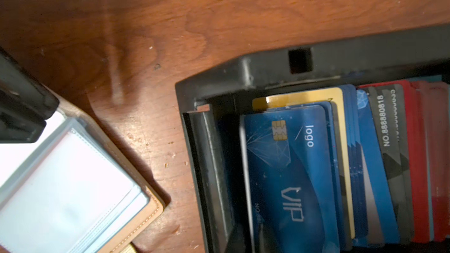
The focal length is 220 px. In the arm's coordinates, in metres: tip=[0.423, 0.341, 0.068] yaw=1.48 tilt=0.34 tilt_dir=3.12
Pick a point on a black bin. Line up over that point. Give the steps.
Black bin: at (321, 59)
Spot straight below the gripper: (250, 201)
Offset right in the image ≈ 0.022 m
Offset up in the image ≈ 0.068 m
Image right, in the arm's axes = (cos(yaw), sin(yaw)) = (cos(1.48), sin(1.48)) = (0.091, 0.996)
Image up, in the arm's axes = (-sin(yaw), cos(yaw)) = (-0.996, 0.091)
Move = offset right × image right + offset up × image up = 0.022 × (0.091, 0.996) + 0.068 × (-0.996, 0.091) = (-0.066, 0.028) m
New position = tip + move = (0.423, 0.341) + (-0.066, 0.028) = (0.357, 0.369) m
Distance to move = √((-0.066)² + 0.028²) = 0.072 m
Lined up before moving (within 0.02 m)? 0.072 ≥ 0.02, so no
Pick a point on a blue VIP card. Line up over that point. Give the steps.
Blue VIP card: at (291, 179)
Spot straight below the gripper: (250, 201)
Offset right in the image ≈ 0.024 m
Offset up in the image ≈ 0.010 m
Image right, in the arm's axes = (cos(yaw), sin(yaw)) = (cos(1.48), sin(1.48)) = (0.091, 0.996)
Image up, in the arm's axes = (-sin(yaw), cos(yaw)) = (-0.996, 0.091)
Move = offset right × image right + offset up × image up = 0.024 × (0.091, 0.996) + 0.010 × (-0.996, 0.091) = (-0.008, 0.025) m
New position = tip + move = (0.423, 0.341) + (-0.008, 0.025) = (0.415, 0.366) m
Distance to move = √((-0.008)² + 0.025²) = 0.026 m
Lined up before moving (within 0.02 m)? 0.026 ≥ 0.02, so no
